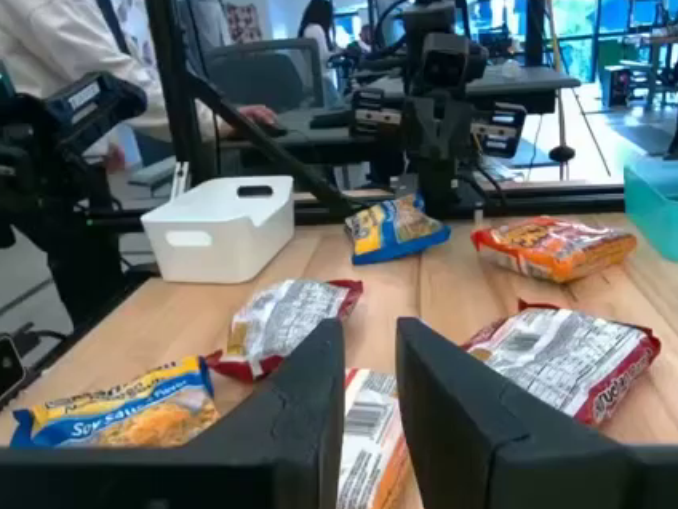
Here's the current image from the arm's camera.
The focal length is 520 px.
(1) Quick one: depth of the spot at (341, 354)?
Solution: About 3.5 inches.
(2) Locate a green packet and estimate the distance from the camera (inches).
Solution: Not in view.
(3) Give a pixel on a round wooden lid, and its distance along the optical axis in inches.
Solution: Round wooden lid not found.
